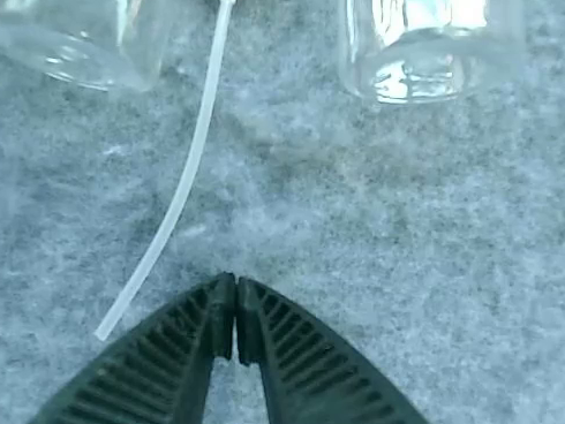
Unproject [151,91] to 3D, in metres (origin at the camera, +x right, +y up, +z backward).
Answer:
(-0.036, 0.033, -0.141)

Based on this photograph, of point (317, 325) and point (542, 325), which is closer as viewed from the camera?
point (317, 325)

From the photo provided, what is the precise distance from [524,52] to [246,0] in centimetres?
7.8

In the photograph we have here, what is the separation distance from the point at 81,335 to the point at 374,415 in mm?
82

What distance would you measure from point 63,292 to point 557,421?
5.04 inches

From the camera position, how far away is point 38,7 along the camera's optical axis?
0.364 ft

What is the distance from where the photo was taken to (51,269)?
136 millimetres

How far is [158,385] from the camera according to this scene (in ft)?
0.300

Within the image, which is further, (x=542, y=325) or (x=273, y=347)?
(x=542, y=325)

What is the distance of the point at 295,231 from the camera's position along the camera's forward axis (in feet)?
0.448

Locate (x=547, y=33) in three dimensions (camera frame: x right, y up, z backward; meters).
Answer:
(0.072, 0.049, -0.142)

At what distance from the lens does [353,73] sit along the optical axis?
13.5 cm

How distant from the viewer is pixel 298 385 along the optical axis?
0.093 metres

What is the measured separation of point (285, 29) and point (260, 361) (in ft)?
0.290

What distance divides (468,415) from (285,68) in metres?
0.101

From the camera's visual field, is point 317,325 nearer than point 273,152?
Yes

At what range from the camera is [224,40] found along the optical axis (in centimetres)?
14.2

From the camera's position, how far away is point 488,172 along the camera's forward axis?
5.43 inches

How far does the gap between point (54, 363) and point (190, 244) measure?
4.5 centimetres

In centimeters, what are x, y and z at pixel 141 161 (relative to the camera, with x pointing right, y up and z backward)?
(-3.8, 1.4, -13.9)

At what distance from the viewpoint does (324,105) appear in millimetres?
140
